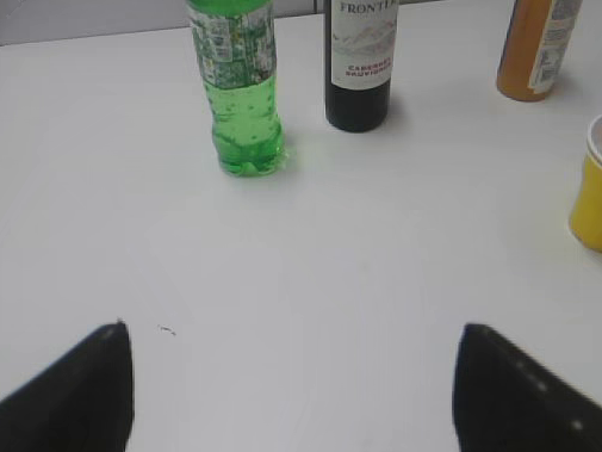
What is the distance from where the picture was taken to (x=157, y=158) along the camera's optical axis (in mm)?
528

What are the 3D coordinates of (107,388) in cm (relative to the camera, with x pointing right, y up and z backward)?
(-3.4, -2.8, -10.3)

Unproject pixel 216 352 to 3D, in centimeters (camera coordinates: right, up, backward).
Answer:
(-5.7, -8.5, -39.5)

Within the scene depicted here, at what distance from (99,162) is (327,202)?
211mm

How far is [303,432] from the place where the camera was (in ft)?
1.18

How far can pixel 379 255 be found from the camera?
44.8 centimetres

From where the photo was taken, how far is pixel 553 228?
1.521ft

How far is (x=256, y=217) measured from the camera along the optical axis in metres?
0.48

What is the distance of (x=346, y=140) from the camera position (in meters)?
0.54

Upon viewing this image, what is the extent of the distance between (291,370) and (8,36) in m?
0.54

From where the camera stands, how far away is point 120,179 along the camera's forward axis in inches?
20.06

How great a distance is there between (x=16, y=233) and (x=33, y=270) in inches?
1.81

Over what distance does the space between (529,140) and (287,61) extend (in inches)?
10.22

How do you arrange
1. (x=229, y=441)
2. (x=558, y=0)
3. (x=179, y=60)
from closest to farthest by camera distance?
1. (x=229, y=441)
2. (x=558, y=0)
3. (x=179, y=60)

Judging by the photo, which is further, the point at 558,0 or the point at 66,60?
the point at 66,60

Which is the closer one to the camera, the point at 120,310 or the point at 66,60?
the point at 120,310

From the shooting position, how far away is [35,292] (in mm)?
429

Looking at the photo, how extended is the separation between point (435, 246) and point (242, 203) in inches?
6.30

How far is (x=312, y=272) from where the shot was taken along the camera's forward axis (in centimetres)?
43.9

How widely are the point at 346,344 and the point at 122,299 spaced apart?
0.17 metres

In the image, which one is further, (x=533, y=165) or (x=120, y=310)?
(x=533, y=165)

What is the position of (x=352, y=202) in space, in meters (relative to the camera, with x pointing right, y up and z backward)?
(0.043, 0.020, -0.487)

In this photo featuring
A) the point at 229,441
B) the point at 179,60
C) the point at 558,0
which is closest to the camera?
the point at 229,441
